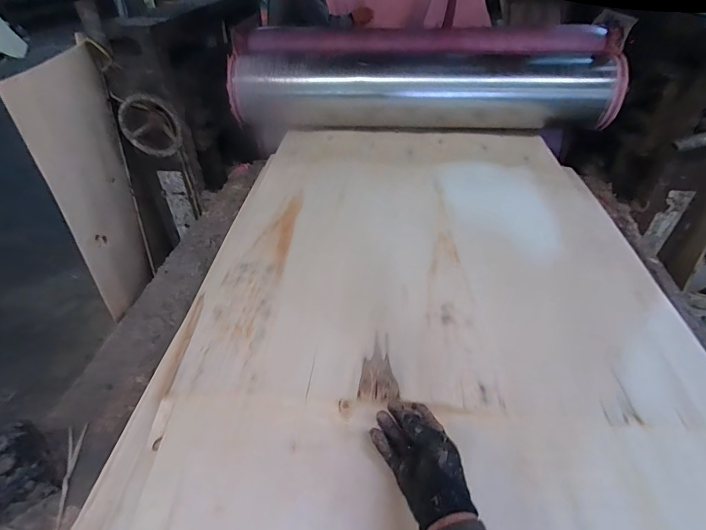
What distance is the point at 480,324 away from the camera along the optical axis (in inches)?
26.63

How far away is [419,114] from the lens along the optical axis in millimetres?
1280

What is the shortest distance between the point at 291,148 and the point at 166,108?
0.365 meters

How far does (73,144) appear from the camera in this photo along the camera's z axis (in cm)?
102.1

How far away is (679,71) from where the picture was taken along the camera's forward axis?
3.558 feet

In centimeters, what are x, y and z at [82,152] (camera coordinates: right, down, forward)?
(-72.7, -30.2, 105.2)

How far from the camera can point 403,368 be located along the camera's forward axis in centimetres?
58.7

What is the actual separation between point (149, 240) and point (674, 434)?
1.441 m

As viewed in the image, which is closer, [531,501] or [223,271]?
[531,501]

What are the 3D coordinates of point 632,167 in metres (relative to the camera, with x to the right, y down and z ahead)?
(0.930, -0.323, 1.302)

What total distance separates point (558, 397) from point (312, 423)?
36.1 centimetres

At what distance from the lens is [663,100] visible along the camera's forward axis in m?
1.140

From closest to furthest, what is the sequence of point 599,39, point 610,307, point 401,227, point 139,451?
point 139,451 < point 610,307 < point 401,227 < point 599,39

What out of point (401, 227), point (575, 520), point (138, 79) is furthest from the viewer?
point (138, 79)

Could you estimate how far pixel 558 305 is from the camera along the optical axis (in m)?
0.720

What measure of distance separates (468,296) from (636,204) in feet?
2.877

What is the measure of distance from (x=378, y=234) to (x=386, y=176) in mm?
283

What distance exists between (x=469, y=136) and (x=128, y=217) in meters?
1.153

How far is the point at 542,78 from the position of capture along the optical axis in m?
1.202

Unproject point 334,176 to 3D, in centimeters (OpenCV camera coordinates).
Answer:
(-5.0, -24.2, 106.8)

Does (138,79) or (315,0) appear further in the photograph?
(315,0)

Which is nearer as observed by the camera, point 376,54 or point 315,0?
point 376,54

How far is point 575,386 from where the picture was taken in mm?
589
